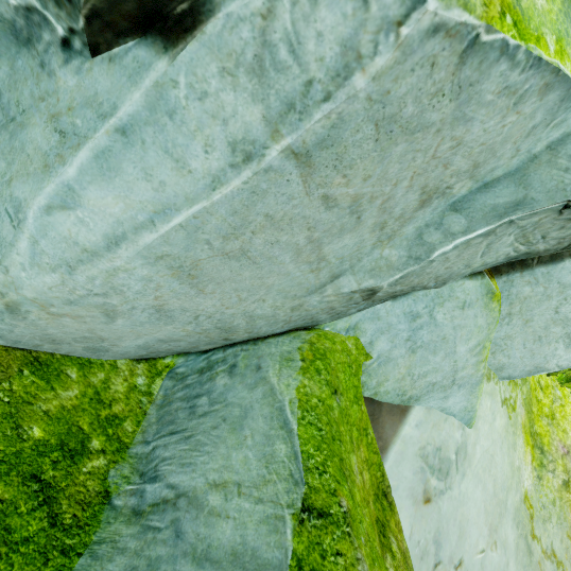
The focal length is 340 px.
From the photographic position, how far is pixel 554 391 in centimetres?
366

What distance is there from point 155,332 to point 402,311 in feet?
4.32

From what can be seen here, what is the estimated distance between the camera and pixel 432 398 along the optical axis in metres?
2.14

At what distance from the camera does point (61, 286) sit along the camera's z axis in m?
1.09

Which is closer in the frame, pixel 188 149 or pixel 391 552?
pixel 188 149

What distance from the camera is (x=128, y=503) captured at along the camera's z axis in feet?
4.49

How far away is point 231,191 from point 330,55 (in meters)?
0.40

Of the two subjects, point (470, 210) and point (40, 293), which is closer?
point (40, 293)

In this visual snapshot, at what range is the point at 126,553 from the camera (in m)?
1.22

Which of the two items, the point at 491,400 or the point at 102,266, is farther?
the point at 491,400

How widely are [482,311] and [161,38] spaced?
202 cm

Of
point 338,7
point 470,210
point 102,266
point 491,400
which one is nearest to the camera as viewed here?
point 338,7

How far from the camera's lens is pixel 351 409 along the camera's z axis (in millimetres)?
1738

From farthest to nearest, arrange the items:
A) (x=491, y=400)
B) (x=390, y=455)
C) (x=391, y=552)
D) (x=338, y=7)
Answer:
(x=491, y=400)
(x=390, y=455)
(x=391, y=552)
(x=338, y=7)

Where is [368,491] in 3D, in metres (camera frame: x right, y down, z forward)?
(0.41, 1.00, 1.66)

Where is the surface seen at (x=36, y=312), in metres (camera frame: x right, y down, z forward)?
(-0.83, 0.09, 1.20)

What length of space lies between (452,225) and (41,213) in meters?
1.35

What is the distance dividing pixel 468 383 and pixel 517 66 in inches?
73.8

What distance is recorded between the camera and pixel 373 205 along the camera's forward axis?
1.12m

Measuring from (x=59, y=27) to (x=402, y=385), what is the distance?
2154 millimetres

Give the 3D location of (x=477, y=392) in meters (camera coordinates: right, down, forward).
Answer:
(1.26, 0.70, 2.19)

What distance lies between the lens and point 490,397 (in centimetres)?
256

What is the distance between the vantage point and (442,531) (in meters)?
2.02
